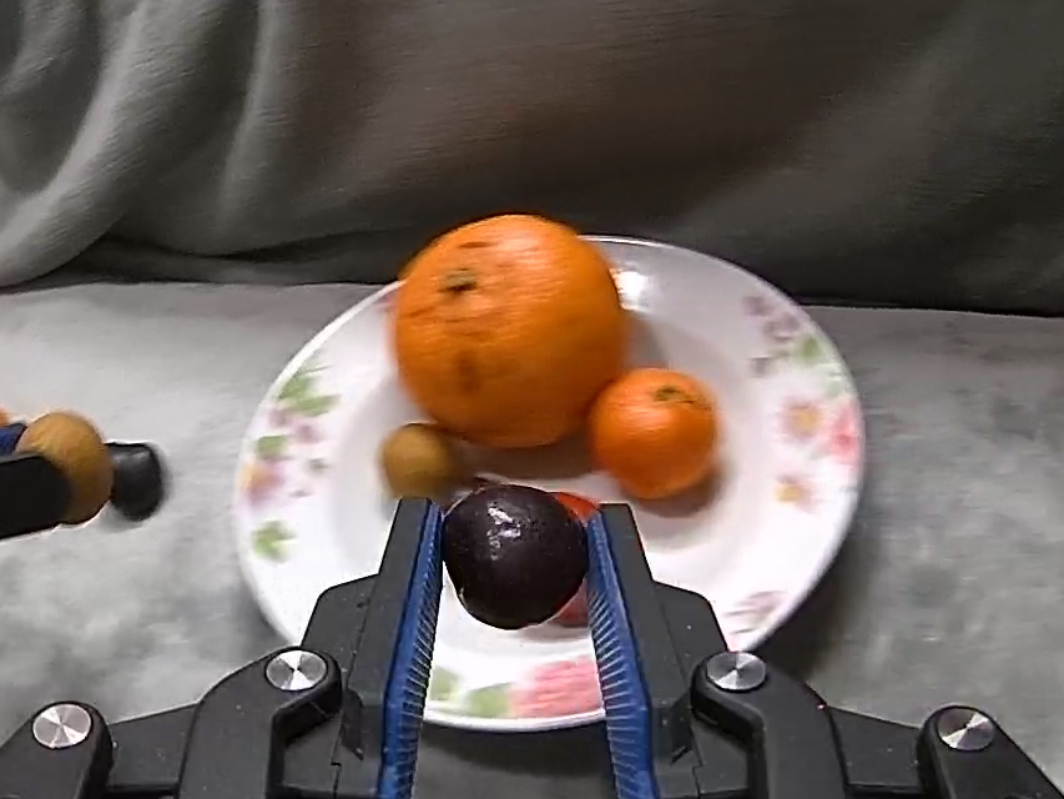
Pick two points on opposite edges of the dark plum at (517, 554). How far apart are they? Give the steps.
Actual span ≈ 2.4 cm
Opposite edges: (486, 487), (547, 618)
Span in pixels = √((547 − 486)² + (618 − 487)²) = 145 px
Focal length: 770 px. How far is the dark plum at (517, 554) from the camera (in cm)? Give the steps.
Depth = focal length × actual span ÷ span in pixels = 770 × 2.4 ÷ 145 = 12.7 cm
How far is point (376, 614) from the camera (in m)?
0.091
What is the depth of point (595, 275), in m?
0.223
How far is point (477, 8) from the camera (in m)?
0.244
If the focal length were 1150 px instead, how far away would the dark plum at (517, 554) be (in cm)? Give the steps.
Depth = focal length × actual span ÷ span in pixels = 1150 × 2.4 ÷ 145 = 19.0 cm
